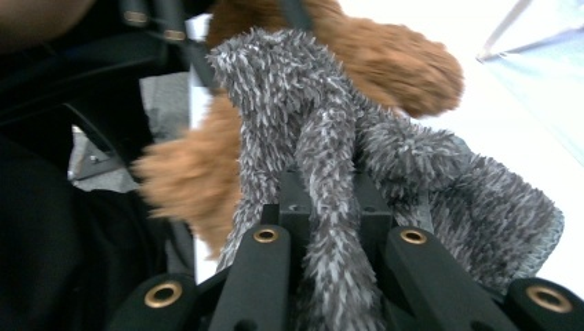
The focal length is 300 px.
Need to know the nearer one: the bear seen at <405, 62> or the spot at <448, 191>.
Options: the spot at <448, 191> | the bear seen at <405, 62>
the spot at <448, 191>
Need to know the nearer one: the spot at <474, 237> or the bag seen at <544, 55>.
Options: the bag seen at <544, 55> | the spot at <474, 237>
the spot at <474, 237>
Need to know the nearer one: the grey garment seen at <303, 104> or the spot at <510, 61>.
Options: the spot at <510, 61> | the grey garment seen at <303, 104>
the grey garment seen at <303, 104>
Need to know the nearer one: the spot at <530, 113> or the spot at <300, 153>.
Options: the spot at <300, 153> | the spot at <530, 113>
the spot at <300, 153>
